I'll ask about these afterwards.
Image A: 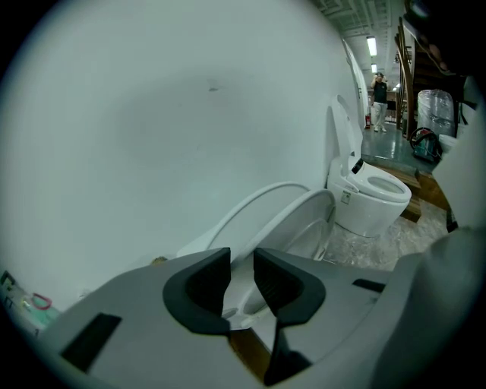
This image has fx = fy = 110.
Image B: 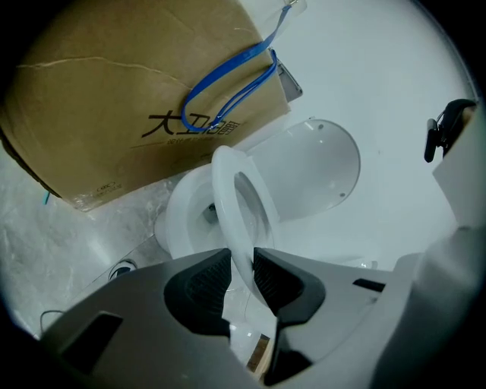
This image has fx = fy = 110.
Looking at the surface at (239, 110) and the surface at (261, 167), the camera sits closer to the surface at (239, 110).
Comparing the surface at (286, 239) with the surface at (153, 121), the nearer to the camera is the surface at (153, 121).
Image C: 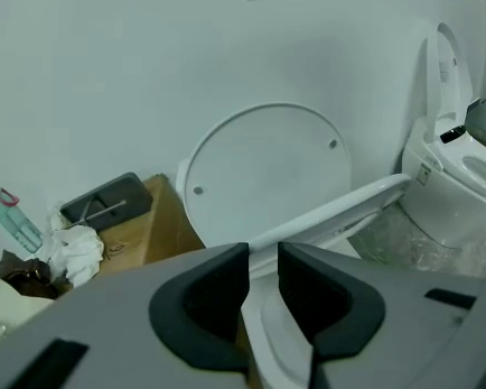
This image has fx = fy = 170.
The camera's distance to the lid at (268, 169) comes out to 32cm.
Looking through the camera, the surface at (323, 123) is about 28cm away.
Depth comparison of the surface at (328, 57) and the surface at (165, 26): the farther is the surface at (328, 57).
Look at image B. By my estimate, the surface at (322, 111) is 46cm from the camera.
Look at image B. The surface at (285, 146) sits 40cm from the camera.
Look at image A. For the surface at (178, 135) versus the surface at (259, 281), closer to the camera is the surface at (259, 281).
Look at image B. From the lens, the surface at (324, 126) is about 33cm away.
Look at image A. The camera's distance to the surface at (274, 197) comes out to 20cm.
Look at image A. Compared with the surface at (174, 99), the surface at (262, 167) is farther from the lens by 22cm.
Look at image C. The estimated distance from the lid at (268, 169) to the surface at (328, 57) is 43cm.
